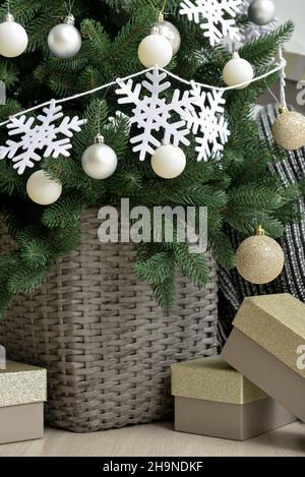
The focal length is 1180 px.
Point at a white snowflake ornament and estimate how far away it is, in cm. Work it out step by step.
Position in the image: (155, 112)
Opposite edges: (145, 74), (165, 142)
Apparent span = sqrt((165 - 145)^2 + (142 - 74)^2) = 71 px
Physical span: about 11.2 cm
Depth = focal length * physical span / apparent span = 1180 * 11.2 / 71 = 186.1 cm
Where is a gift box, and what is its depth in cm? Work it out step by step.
Position in the image: (222, 402)
Opposite edges: (172, 382), (293, 421)
Apparent span = sqrt((293 - 172)^2 + (421 - 382)^2) = 127 px
Physical span: about 21.5 cm
Depth = focal length * physical span / apparent span = 1180 * 21.5 / 127 = 199.8 cm
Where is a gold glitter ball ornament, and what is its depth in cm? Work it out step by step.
Position in the image: (259, 258)
Opposite edges: (258, 228), (260, 284)
Apparent span = sqrt((260 - 258)^2 + (284 - 228)^2) = 56 px
Physical span: about 9.2 cm
Depth = focal length * physical span / apparent span = 1180 * 9.2 / 56 = 193.9 cm
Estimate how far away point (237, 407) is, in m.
1.95
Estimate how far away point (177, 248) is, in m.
1.91
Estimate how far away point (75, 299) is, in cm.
198.7
